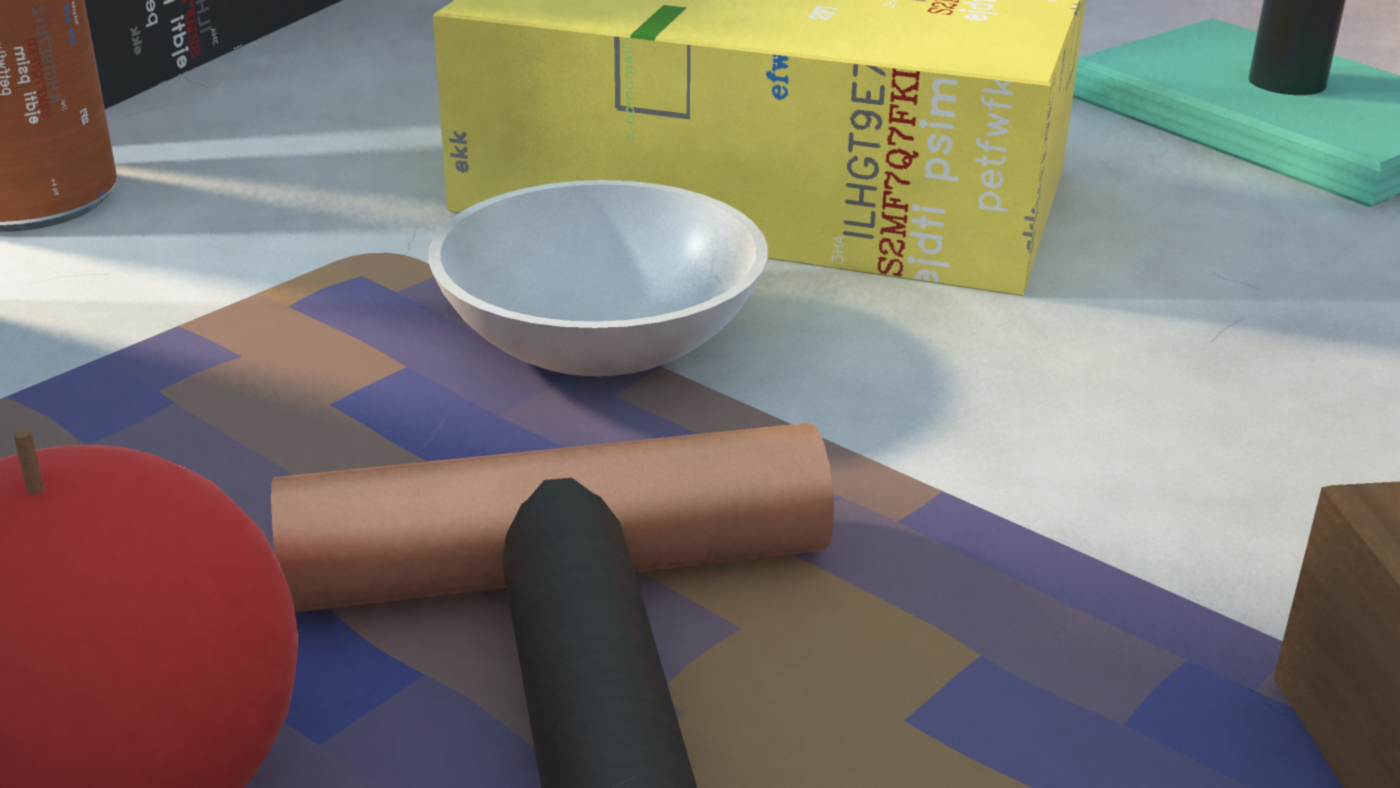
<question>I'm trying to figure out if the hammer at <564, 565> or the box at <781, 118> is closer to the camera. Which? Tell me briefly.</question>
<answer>Closer: the hammer</answer>
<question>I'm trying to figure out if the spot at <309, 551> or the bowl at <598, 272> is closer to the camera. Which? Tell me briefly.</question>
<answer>Closer: the spot at <309, 551></answer>
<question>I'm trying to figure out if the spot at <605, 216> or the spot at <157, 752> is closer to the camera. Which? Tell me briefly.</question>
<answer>Closer: the spot at <157, 752></answer>
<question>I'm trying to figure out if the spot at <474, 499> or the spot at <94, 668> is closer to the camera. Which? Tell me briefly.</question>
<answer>Closer: the spot at <94, 668></answer>
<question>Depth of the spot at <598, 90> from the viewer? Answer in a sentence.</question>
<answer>It's about 45.3 centimeters away.</answer>
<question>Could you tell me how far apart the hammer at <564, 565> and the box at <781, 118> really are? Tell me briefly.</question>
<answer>About 18.8 centimeters, straight-line.</answer>
